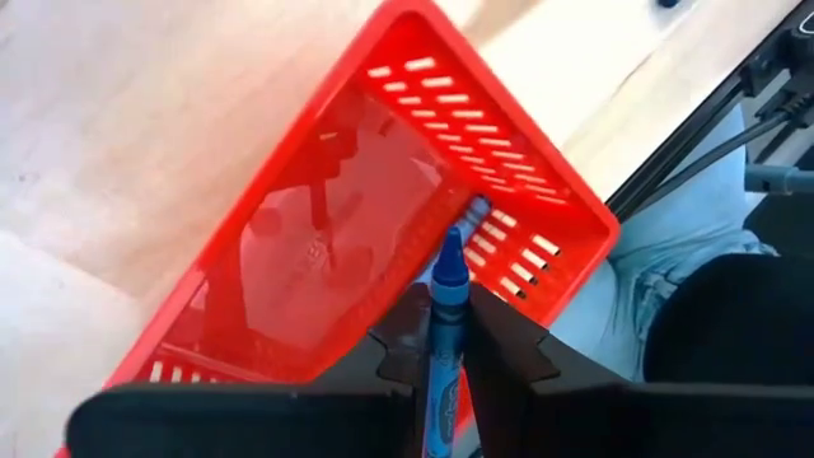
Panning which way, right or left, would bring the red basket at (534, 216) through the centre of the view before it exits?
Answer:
right
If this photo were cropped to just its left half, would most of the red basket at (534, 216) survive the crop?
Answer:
no
